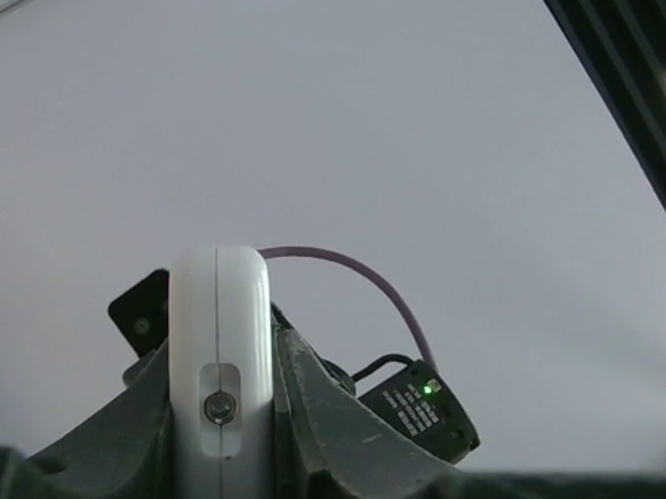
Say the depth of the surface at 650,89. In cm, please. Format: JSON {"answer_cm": 255.2}
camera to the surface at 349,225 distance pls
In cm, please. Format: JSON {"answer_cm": 87.7}
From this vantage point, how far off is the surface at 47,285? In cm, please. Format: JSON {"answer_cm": 79.0}
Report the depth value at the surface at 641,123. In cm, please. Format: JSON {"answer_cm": 268.1}
